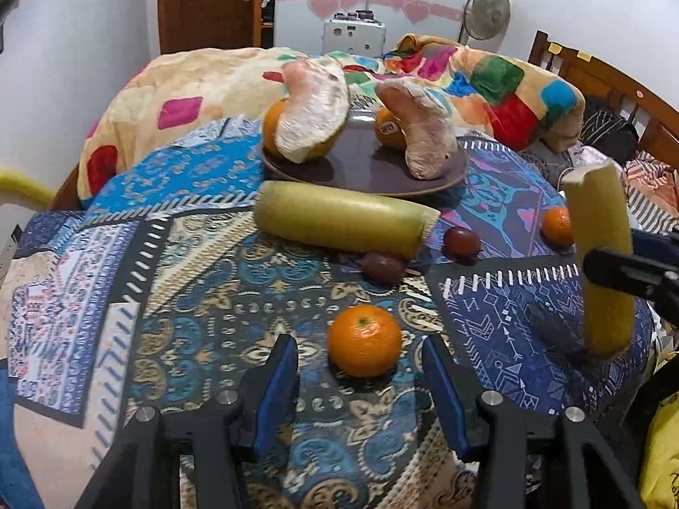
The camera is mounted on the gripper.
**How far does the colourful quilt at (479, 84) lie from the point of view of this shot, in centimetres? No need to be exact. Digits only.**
63

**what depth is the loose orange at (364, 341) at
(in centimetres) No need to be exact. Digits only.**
12

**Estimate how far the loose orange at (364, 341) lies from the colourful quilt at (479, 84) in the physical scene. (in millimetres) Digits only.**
803

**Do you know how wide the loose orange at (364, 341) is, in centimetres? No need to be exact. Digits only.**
3

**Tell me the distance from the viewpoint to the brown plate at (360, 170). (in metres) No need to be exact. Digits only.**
0.24

